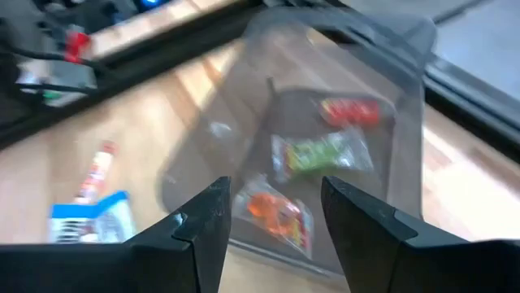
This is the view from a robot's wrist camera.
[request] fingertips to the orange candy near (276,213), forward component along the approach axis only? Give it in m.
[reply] Around 0.072 m forward.
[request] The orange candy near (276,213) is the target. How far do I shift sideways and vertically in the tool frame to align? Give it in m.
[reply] You'd move 0.003 m right and 0.063 m down.
